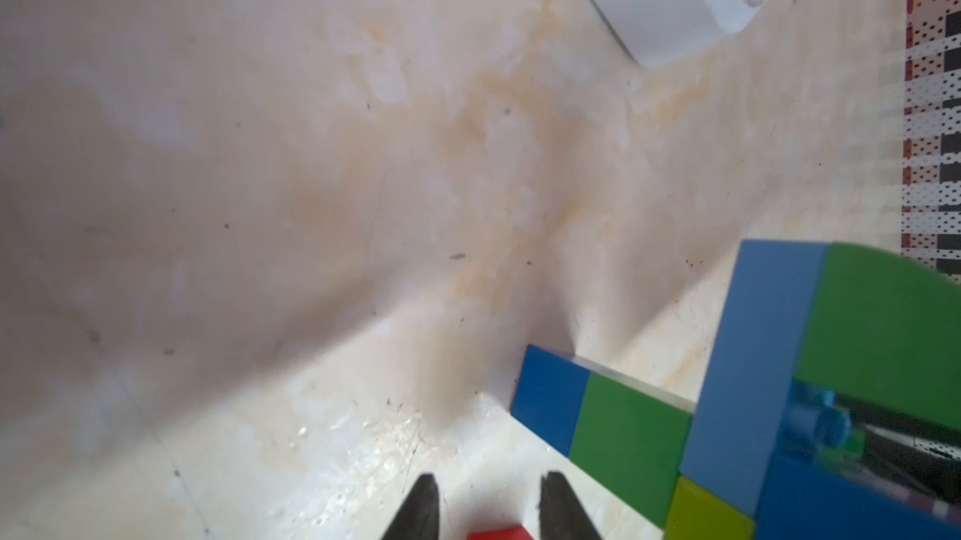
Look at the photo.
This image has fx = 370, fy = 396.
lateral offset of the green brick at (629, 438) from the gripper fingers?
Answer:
Right: 1.7 inches
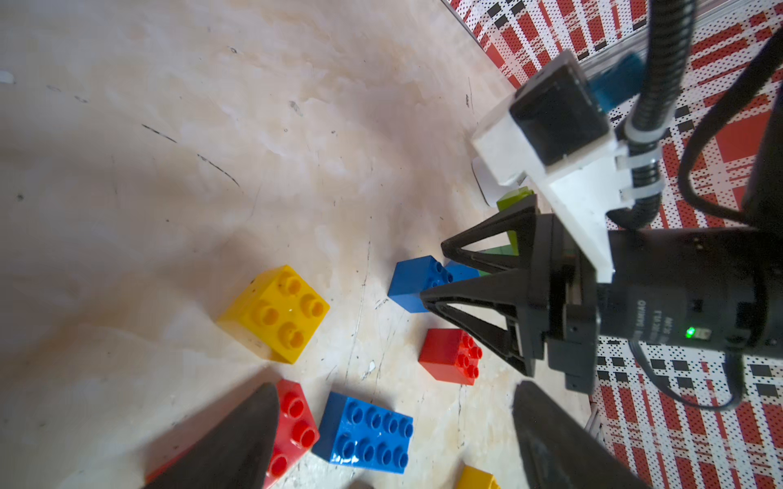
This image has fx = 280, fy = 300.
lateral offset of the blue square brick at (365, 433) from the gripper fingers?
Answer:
Left: 0.7 inches
